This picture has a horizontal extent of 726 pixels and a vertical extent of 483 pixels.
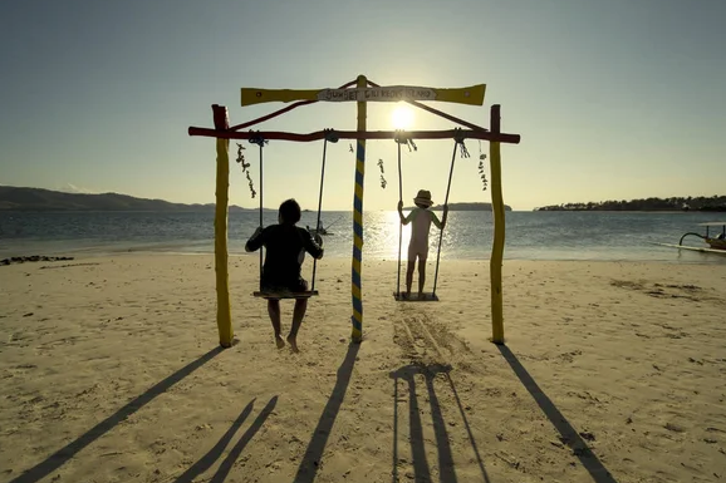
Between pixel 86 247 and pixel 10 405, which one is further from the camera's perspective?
pixel 86 247

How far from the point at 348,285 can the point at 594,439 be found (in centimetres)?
813

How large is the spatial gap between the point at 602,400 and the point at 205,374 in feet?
15.5

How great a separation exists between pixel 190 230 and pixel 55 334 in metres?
48.4

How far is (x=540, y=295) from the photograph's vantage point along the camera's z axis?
9.67 m

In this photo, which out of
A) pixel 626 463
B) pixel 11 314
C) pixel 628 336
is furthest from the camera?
pixel 11 314

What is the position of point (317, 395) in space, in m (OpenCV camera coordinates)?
(-0.53, 1.77, 4.35)

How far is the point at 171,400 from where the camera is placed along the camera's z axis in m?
4.20

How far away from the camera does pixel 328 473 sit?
304cm

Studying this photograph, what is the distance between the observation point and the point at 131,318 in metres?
7.42

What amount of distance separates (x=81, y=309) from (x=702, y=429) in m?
10.3

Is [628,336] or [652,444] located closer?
[652,444]

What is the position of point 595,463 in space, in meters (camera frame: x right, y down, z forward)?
(1.95, 1.86, 3.15)

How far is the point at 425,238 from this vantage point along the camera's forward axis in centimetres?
686

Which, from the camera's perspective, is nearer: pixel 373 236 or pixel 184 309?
pixel 184 309

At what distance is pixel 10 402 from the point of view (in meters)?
4.12

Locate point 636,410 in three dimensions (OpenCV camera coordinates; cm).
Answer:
(288, 179, 397)

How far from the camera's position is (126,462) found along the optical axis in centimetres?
315

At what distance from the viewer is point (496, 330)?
6.11 m

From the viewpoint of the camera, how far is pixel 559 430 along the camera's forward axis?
3.64 m

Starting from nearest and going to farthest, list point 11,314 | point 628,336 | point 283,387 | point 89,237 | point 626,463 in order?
point 626,463 → point 283,387 → point 628,336 → point 11,314 → point 89,237

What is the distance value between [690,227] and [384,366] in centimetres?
6240

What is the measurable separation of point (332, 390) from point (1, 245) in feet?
119
